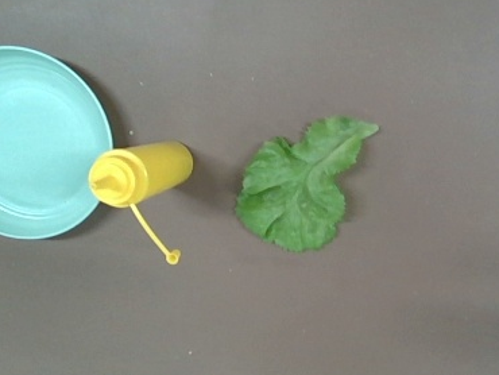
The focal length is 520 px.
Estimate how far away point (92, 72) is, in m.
0.542
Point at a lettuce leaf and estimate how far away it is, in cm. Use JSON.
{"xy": [298, 185], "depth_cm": 54.5}
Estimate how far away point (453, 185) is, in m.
0.551
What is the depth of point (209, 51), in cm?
53.4
